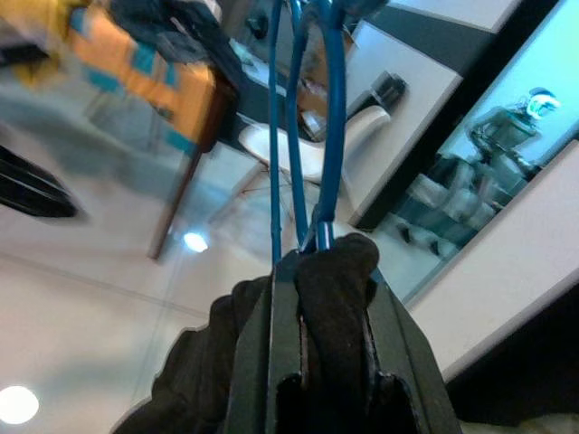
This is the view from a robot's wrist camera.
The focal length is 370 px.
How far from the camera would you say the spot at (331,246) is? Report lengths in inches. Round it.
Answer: 4 in
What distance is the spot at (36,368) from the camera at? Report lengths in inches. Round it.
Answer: 34 in
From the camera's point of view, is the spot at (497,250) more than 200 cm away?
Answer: no
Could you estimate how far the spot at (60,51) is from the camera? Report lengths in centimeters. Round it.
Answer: 88 cm
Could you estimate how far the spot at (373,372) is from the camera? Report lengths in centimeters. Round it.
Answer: 7 cm
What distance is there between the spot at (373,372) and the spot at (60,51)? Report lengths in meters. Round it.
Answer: 1.07 m
